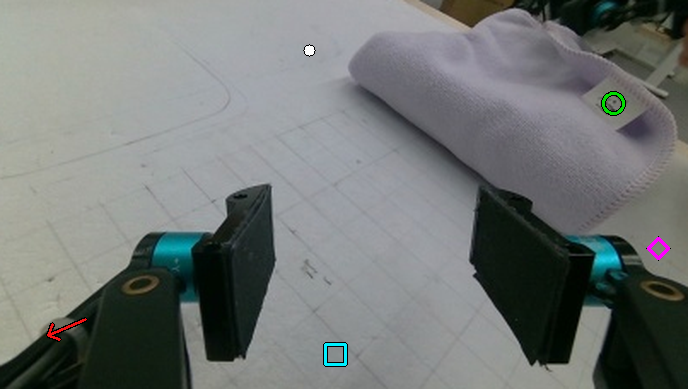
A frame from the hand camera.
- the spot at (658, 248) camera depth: 10 in
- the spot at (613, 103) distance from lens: 8 in
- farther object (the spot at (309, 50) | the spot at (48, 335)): the spot at (309, 50)
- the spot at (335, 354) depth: 5 in
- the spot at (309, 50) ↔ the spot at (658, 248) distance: 11 in
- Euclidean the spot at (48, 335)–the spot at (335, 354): 4 in
